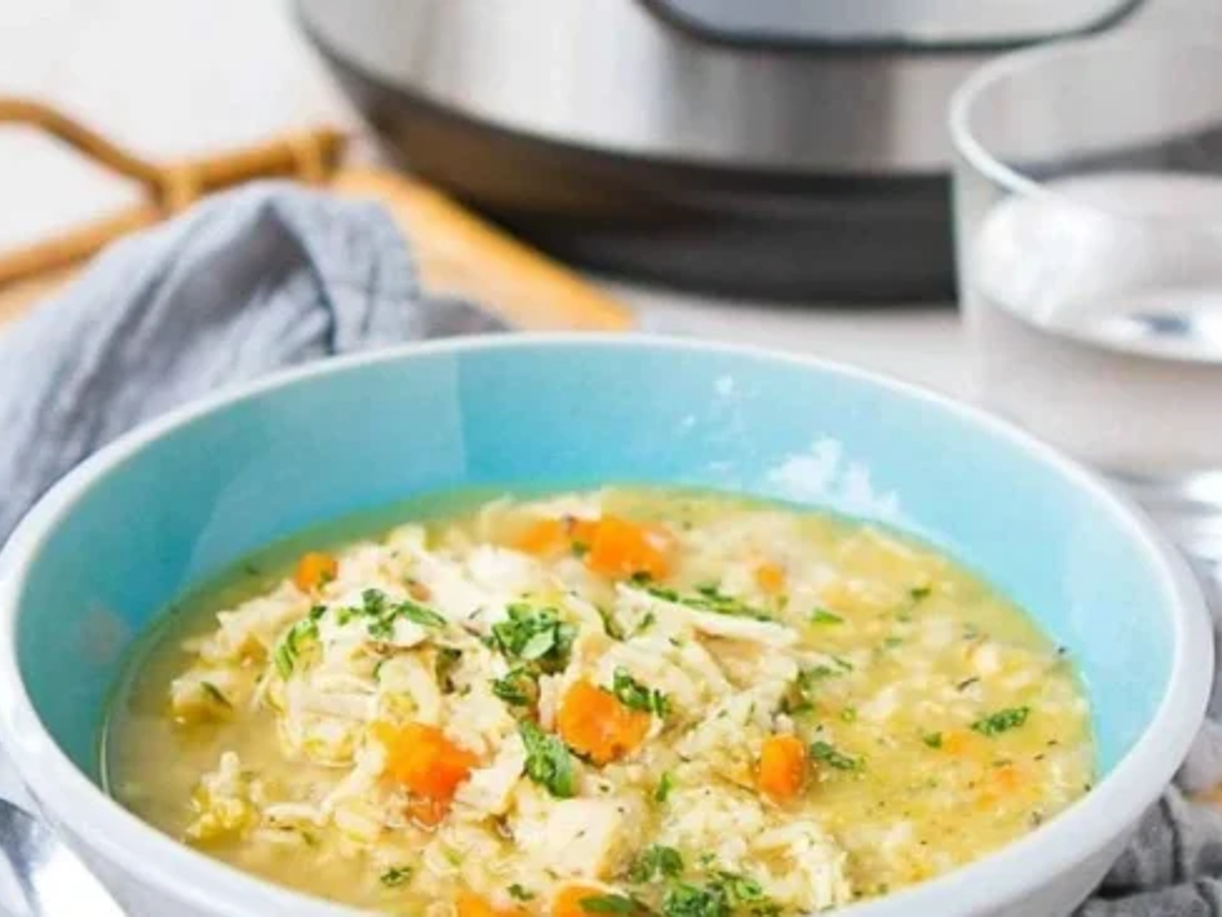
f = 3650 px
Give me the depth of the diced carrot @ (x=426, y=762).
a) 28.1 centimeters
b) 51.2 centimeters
b
